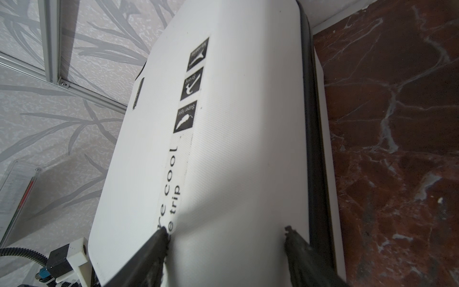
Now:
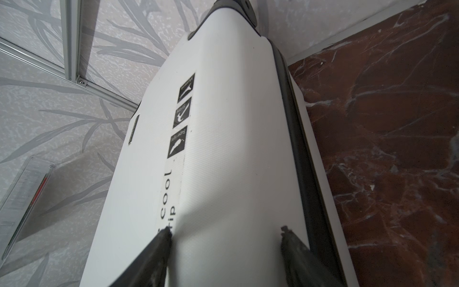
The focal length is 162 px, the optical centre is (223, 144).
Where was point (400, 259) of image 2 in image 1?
[345, 219]
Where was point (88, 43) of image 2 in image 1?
[69, 45]
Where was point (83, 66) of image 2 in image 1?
[65, 67]
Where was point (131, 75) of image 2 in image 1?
[114, 75]
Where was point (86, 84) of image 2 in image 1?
[68, 85]
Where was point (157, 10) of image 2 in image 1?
[137, 12]
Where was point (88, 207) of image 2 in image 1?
[78, 209]
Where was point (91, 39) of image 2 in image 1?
[72, 40]
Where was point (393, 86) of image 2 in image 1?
[343, 79]
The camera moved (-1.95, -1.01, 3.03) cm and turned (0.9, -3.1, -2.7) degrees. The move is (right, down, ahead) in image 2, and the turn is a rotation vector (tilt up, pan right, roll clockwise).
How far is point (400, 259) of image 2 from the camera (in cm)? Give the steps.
Same point in image 1: (345, 219)
Lens distortion: small, but non-square pixels can throw off triangulation
Depth ≈ 16.6 cm
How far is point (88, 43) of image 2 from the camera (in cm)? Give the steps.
Same point in image 1: (69, 45)
Lens distortion: small, but non-square pixels can throw off triangulation
Depth ≈ 47.8 cm
